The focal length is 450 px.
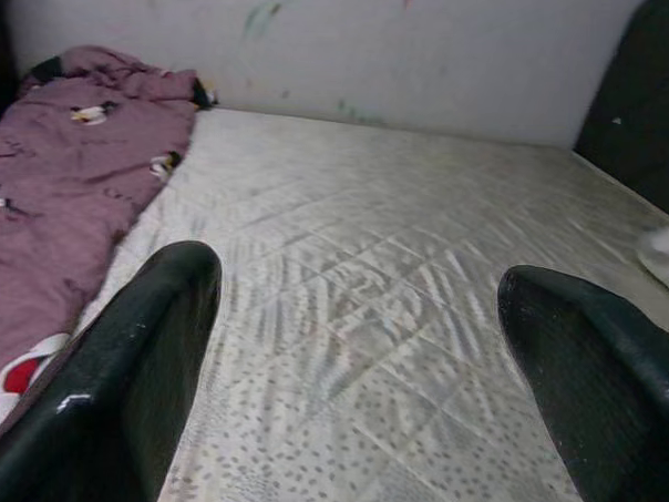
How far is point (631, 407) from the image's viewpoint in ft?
0.20

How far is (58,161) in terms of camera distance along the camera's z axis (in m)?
0.92

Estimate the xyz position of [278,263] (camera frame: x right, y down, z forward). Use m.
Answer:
(-0.095, 0.020, 0.772)

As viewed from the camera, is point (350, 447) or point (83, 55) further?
point (83, 55)

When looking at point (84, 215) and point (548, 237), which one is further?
point (548, 237)

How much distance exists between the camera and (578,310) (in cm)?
7.5

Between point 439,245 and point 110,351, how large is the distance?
0.88m

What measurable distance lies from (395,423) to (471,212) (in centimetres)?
65.9

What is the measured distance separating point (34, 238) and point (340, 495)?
0.58 m

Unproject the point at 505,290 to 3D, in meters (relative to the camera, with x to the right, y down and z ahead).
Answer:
(0.038, 0.009, 0.100)

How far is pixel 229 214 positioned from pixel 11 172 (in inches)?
16.78

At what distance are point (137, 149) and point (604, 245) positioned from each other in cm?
107.9

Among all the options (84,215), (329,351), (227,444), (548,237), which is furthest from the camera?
(548,237)

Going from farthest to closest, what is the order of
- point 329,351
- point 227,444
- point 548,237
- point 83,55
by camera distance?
point 83,55, point 548,237, point 329,351, point 227,444

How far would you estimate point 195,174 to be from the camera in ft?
3.34

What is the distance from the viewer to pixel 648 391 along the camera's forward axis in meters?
0.06

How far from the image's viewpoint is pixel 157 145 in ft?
3.42

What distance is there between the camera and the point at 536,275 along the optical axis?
91 mm

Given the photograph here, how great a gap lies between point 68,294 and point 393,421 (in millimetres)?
451

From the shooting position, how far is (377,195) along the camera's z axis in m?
1.06

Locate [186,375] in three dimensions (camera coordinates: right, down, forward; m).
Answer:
(-0.028, 0.023, 0.085)

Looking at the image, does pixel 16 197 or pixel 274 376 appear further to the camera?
pixel 16 197

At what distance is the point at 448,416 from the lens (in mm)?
553
